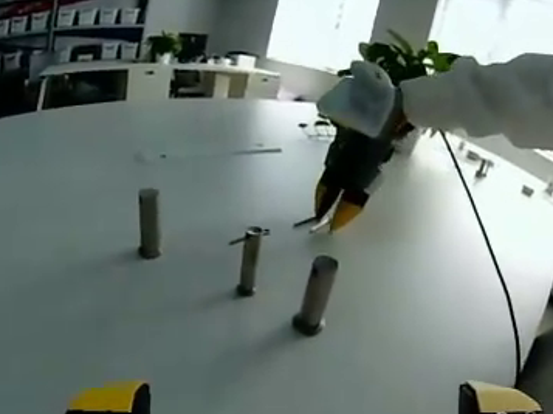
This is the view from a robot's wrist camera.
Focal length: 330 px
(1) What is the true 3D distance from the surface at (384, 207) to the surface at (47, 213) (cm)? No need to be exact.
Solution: About 50 centimeters.
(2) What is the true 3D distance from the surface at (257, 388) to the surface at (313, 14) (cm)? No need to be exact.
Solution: About 414 centimeters.
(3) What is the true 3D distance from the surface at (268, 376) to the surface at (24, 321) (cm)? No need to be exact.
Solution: About 21 centimeters.
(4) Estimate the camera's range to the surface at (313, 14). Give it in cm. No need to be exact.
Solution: About 349 centimeters.
